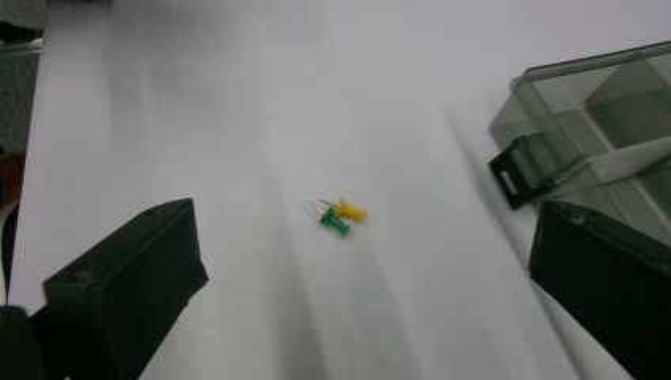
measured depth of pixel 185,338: 5.5 inches.
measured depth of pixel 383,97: 7.8 inches.
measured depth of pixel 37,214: 6.3 inches.
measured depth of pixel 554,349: 5.6 inches.
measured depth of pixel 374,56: 8.4 inches.
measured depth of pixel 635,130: 6.8 inches.
